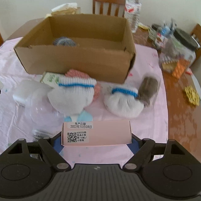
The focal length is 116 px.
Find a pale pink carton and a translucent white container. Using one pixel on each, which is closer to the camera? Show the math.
Pale pink carton: pixel (96, 133), depth ≈ 11.5 cm
Translucent white container: pixel (26, 91), depth ≈ 22.6 cm
Depths: 11.5 < 22.6
Closer: pale pink carton
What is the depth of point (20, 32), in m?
0.455
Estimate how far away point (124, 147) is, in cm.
22.2
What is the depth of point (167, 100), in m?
0.281
